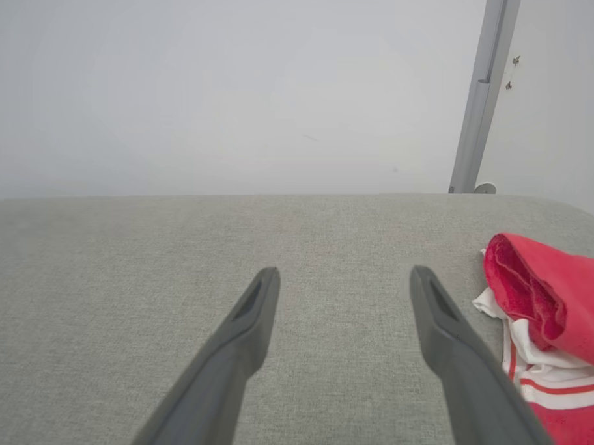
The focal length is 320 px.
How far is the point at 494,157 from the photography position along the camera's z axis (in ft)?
1.997

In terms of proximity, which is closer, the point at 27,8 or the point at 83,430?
the point at 83,430

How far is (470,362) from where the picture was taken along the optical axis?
0.069m

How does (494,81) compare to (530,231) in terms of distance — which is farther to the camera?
(494,81)

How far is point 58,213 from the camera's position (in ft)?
1.452

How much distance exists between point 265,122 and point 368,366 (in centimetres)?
45.3

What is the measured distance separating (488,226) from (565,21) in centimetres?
41.6

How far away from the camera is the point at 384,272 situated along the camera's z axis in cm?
28.8

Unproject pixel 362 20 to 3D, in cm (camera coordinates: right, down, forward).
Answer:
(9.7, -30.0, 46.1)

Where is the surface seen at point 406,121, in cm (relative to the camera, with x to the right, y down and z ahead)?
(19.2, -17.6, 53.8)

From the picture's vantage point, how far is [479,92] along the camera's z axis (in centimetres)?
52.0

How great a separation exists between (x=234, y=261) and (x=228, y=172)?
0.341 metres

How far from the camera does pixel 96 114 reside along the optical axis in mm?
584

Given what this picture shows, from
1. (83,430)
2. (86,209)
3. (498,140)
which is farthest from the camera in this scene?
(498,140)

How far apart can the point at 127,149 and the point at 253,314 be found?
62.4 centimetres

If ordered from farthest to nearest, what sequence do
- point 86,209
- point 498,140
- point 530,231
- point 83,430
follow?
point 498,140 → point 86,209 → point 530,231 → point 83,430

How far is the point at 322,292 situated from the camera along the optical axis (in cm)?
27.6

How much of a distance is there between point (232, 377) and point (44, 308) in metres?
0.304

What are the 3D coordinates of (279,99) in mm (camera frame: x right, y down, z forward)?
(-27, -206, 541)

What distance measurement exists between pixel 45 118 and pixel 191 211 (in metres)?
0.398

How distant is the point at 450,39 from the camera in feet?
1.512

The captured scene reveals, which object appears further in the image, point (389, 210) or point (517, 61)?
point (517, 61)

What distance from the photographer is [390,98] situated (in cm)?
52.0
